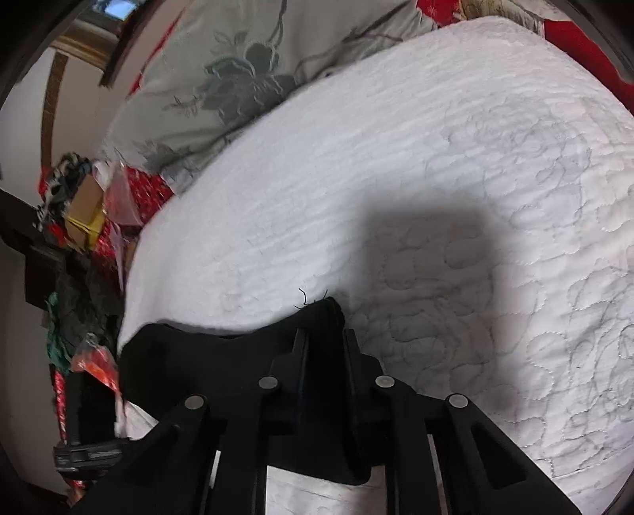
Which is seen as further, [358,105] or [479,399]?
[358,105]

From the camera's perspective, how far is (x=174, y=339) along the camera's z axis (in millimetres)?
242

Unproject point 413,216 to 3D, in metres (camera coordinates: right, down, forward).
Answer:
(0.052, -0.033, 0.132)

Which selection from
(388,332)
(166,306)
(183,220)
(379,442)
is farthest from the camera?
(183,220)

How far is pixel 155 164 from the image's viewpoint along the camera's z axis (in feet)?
1.361

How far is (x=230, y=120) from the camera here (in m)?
0.352

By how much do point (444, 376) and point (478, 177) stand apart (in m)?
0.109

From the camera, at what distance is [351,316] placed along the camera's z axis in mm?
140

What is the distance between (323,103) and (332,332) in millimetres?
252

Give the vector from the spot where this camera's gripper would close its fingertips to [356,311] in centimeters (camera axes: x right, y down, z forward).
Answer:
(1.8, -1.4, 1.0)

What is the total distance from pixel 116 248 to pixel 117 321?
0.269m

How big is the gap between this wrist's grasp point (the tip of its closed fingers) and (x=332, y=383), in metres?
0.024

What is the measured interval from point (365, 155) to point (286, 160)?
97mm

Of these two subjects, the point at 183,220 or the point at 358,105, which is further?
the point at 183,220

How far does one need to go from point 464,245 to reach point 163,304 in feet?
1.294

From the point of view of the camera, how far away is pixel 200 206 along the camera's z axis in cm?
34.0

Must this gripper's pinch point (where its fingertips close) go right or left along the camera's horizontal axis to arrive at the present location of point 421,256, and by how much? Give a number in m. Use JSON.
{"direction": "right", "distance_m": 0.051}

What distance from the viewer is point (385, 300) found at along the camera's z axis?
0.426ft

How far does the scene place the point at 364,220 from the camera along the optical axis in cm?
15.3

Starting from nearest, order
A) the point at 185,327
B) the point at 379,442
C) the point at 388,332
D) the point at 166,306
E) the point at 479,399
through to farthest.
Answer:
the point at 379,442 < the point at 479,399 < the point at 388,332 < the point at 185,327 < the point at 166,306

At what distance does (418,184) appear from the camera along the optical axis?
0.443ft

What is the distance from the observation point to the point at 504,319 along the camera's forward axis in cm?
8.8

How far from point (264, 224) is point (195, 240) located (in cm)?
15.2

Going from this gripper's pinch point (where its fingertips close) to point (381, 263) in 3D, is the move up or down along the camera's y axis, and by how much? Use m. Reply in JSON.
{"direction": "up", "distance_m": 0.042}

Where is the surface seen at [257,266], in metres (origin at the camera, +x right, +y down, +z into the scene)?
(-0.056, -0.005, 0.205)

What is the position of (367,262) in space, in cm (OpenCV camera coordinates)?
(2.6, -0.6, 14.4)

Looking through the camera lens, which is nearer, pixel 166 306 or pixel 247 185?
pixel 247 185
